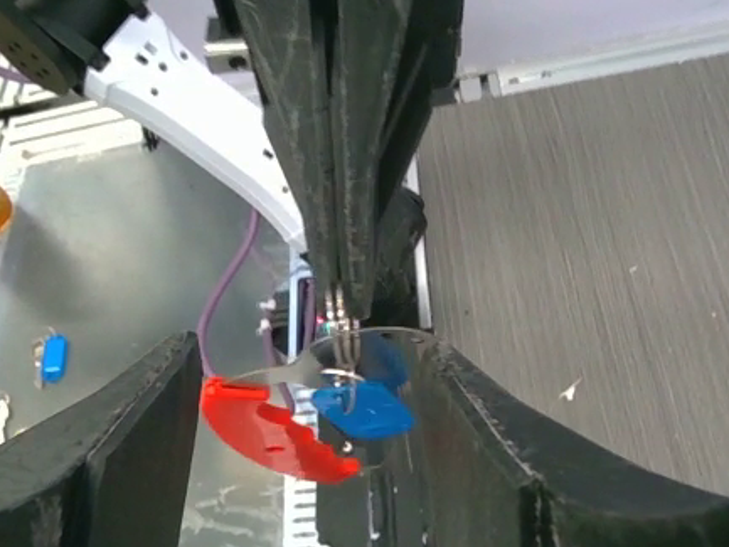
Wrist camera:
pixel (510, 334) depth from viewpoint:
608 millimetres.
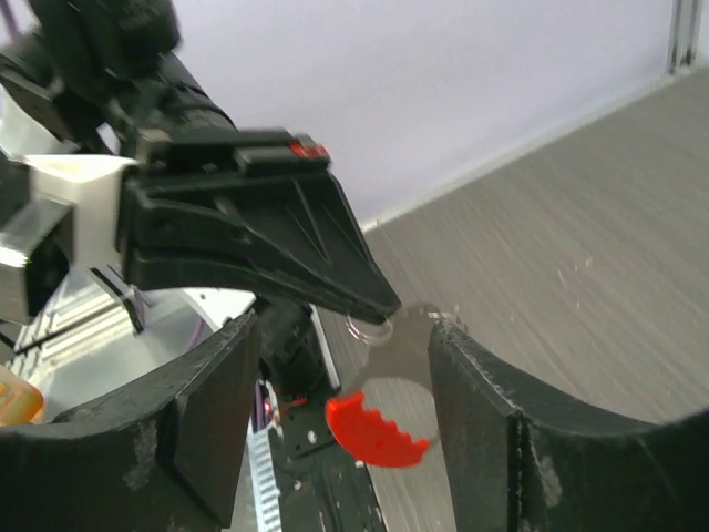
pixel (208, 112) depth from viewpoint:
249 millimetres.
